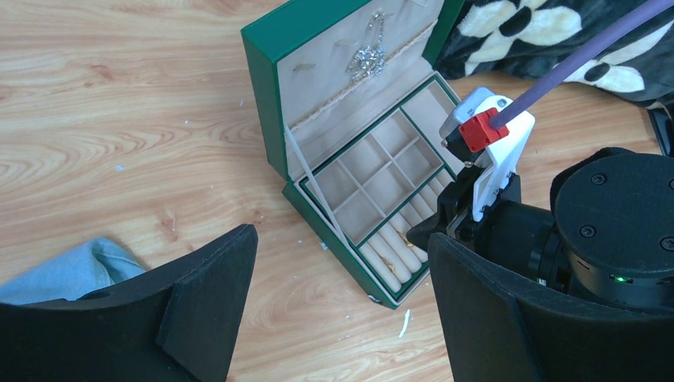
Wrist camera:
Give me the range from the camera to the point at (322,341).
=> Approximately 384mm.
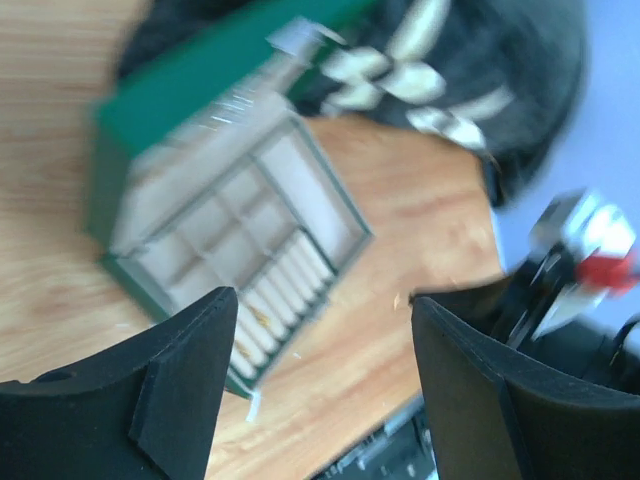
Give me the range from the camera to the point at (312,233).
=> Approximately 464mm.
